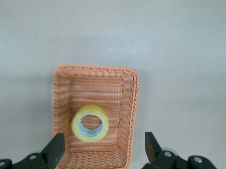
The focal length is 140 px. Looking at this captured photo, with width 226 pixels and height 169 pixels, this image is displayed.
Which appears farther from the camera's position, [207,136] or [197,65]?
[207,136]

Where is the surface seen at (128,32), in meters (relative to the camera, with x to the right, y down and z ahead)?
(0.045, -0.162, 0.423)

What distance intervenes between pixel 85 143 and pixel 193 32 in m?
0.52

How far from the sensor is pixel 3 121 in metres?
0.43

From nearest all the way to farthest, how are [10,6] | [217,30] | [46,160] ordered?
1. [46,160]
2. [10,6]
3. [217,30]

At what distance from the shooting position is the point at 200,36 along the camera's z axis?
44.6 cm

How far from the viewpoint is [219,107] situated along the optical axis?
500mm

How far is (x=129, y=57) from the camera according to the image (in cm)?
43.7

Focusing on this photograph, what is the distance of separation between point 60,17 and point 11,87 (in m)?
0.26

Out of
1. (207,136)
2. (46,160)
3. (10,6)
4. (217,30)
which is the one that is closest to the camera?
(46,160)

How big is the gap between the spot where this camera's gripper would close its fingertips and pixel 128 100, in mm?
263

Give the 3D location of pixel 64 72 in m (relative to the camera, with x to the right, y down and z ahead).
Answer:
(-0.142, -0.036, 0.392)

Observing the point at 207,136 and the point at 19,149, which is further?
the point at 207,136

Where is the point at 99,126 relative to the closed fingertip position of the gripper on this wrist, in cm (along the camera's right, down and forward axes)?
(-3.8, 8.2, 30.0)

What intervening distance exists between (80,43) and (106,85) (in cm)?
15.0

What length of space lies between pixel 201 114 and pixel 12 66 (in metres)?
0.66

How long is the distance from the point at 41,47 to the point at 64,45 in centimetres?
6.9

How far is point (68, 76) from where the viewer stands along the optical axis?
1.362ft

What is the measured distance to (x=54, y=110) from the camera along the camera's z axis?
0.39m

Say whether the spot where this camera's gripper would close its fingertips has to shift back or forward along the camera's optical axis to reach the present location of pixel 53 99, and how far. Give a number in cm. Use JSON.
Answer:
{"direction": "forward", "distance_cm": 21.9}

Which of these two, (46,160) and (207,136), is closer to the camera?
(46,160)

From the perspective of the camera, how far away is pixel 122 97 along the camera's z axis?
0.45 m

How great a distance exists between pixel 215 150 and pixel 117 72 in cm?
50.4

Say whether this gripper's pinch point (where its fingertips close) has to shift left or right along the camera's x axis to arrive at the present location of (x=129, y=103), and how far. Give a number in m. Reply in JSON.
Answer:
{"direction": "right", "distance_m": 0.058}

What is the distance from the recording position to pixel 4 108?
0.42 metres

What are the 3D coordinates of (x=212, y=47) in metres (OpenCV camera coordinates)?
(0.333, -0.127, 0.457)

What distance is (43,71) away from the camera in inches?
16.46
